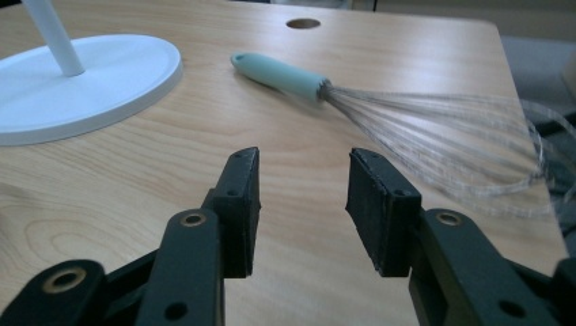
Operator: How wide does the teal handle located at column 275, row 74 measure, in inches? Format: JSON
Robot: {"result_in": 0.9}
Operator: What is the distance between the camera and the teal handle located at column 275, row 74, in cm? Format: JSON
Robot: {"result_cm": 25.9}
